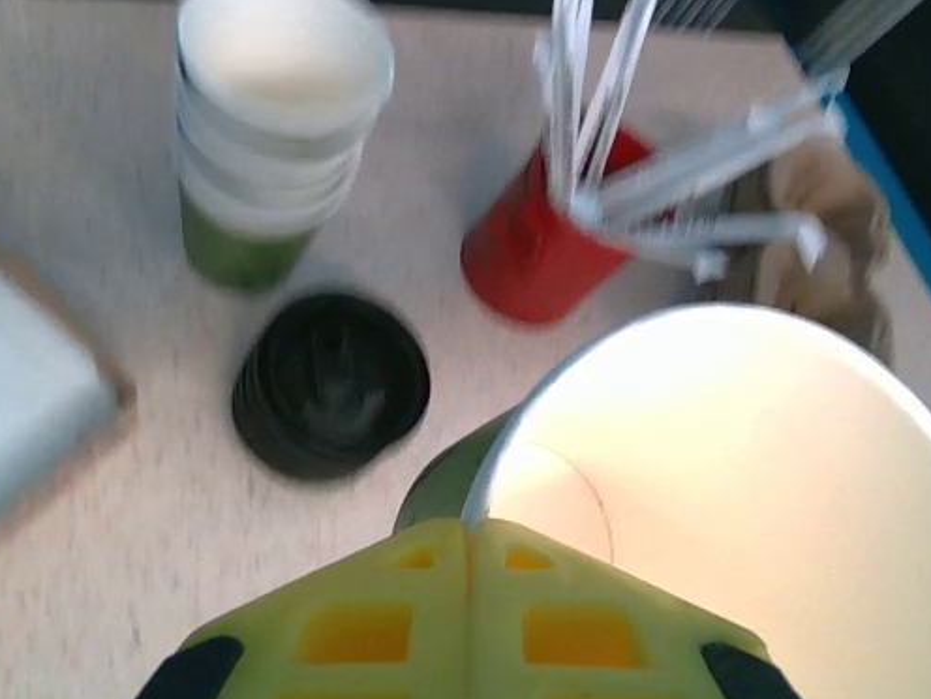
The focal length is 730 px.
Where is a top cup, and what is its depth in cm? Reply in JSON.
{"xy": [282, 47], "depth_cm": 33.6}
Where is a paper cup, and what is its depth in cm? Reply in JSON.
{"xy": [719, 451], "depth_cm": 14.0}
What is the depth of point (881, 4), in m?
0.747
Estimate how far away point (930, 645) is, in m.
0.117
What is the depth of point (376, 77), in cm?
31.4
